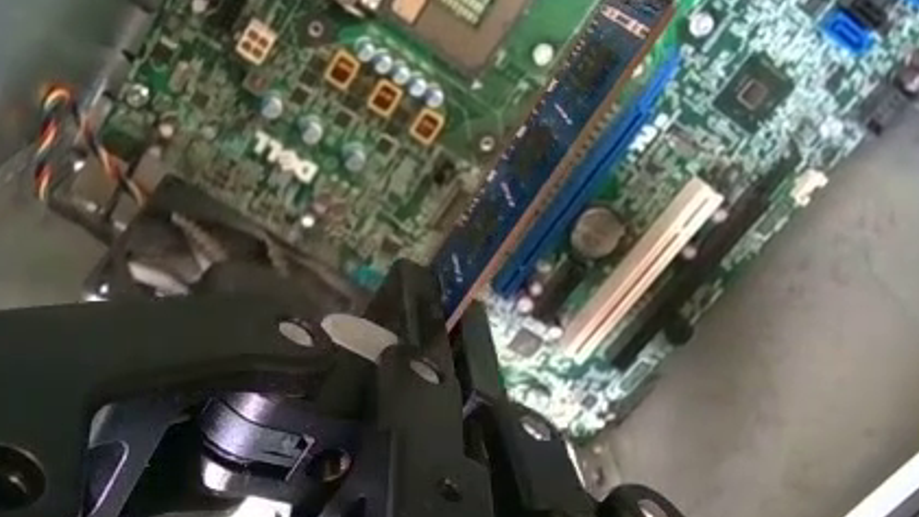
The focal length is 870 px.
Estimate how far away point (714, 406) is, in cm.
33.5
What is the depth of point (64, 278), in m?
0.245
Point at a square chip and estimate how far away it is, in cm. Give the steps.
Position in the image: (758, 86)
Edges: (732, 118), (774, 69)
Apparent span = sqrt((774 - 732)^2 + (118 - 69)^2) = 65 px
Physical span ≈ 2.2 cm
Depth = focal length * physical span / apparent span = 870 * 2.2 / 65 = 29.4 cm
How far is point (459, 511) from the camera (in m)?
0.090
